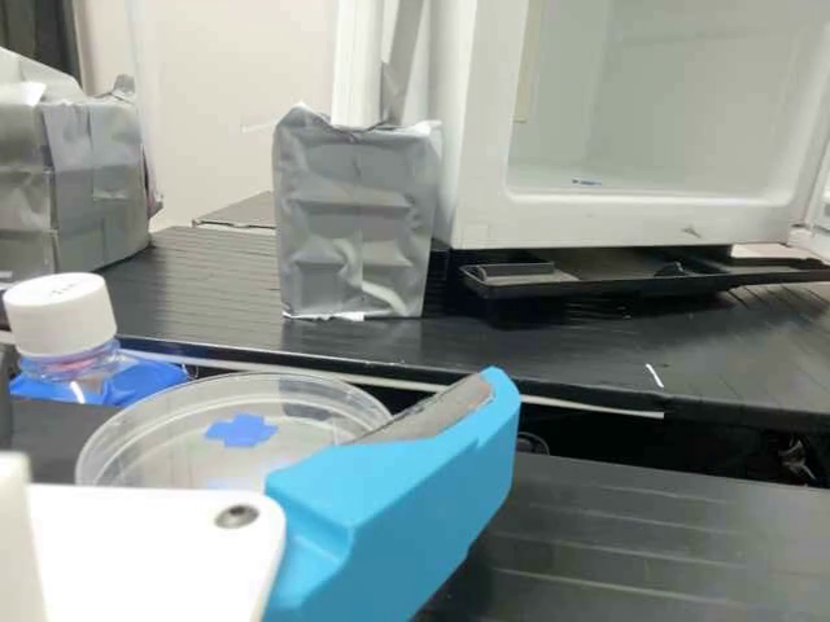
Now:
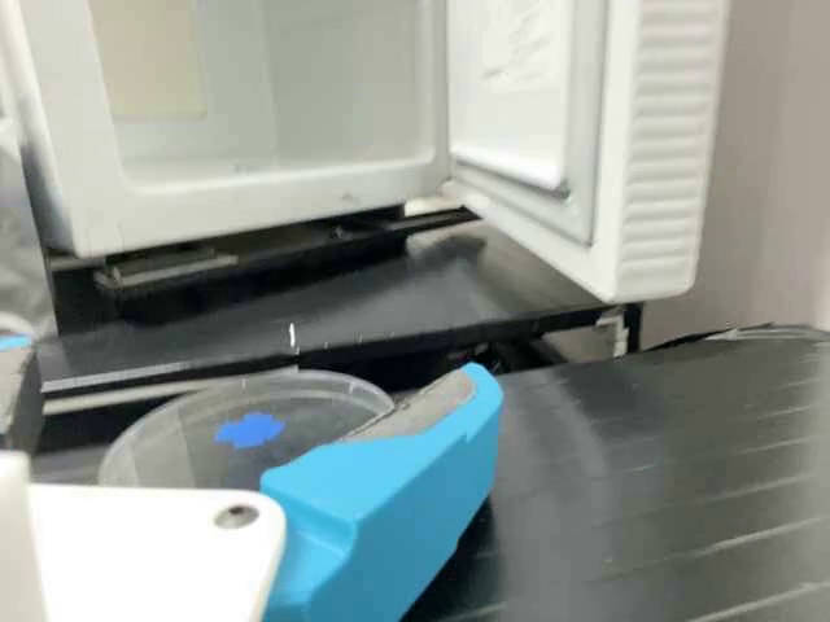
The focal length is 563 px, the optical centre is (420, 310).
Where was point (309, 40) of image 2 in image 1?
[656, 57]
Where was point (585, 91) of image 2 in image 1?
out of view
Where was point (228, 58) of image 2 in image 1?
[563, 68]
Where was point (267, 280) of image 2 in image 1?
[594, 302]
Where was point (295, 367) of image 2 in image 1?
[660, 412]
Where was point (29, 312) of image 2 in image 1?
[405, 292]
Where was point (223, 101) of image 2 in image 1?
[546, 109]
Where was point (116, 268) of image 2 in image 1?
[480, 267]
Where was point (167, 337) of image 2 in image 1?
[521, 344]
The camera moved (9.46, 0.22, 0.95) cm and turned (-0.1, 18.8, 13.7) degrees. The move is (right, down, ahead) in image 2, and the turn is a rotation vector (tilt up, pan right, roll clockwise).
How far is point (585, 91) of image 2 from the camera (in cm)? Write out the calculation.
Match in image 1: out of view, so can't triangulate
Estimated depth ≈ 24.1 cm
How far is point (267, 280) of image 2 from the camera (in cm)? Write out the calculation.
Match in image 1: (594, 302)
Lens distortion: small
With the camera's turn undone = (594, 302) rotated by (0.1, -18.8, -13.7) degrees = (399, 284)
Shift in x = 399 - 267 = 132 px
Pixels from centre = 399 - 420 = -21 px
Depth = (focal length * move right - pixels from centre * move ahead) / shift = (563 * 9.46 - (-21) * 0.95) / 132 = (5325.98 - (-19.95)) / 132 = 5345.93 / 132 = 40.5 cm
